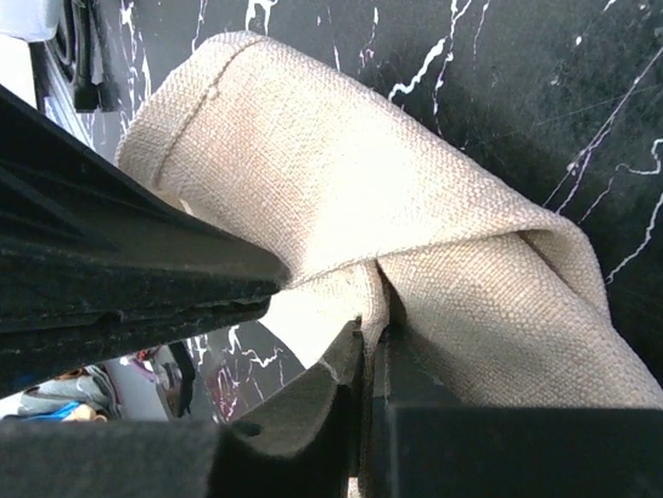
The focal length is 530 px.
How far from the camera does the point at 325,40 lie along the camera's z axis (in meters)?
0.157

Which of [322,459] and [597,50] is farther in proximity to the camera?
[597,50]

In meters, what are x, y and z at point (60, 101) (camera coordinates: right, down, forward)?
(-0.257, -0.140, 0.544)

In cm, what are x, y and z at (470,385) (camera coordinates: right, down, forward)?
(3.1, 3.1, 11.4)

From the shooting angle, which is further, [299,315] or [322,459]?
[299,315]

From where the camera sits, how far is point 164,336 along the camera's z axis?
10.2cm

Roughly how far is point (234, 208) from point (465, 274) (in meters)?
0.061

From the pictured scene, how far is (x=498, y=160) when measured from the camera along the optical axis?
4.40 inches

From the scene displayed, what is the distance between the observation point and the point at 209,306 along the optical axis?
0.108 m

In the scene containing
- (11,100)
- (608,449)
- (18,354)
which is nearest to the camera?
(608,449)

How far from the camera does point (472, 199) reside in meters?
0.102

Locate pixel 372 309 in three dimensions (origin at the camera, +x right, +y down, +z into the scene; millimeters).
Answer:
(10, 15, 125)

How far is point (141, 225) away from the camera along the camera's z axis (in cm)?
11.0

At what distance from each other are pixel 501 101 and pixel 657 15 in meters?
0.034

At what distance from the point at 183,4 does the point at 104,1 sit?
0.428 feet

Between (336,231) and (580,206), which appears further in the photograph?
(336,231)

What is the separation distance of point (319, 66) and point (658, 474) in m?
0.120

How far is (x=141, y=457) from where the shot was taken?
3.3 centimetres

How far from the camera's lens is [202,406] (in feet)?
1.210

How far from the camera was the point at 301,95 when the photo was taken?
127 mm

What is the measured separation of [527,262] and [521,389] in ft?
0.086

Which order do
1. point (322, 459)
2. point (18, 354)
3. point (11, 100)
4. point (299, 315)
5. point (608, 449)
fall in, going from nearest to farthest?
point (608, 449) → point (322, 459) → point (18, 354) → point (11, 100) → point (299, 315)

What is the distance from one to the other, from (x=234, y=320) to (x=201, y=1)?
0.162 metres
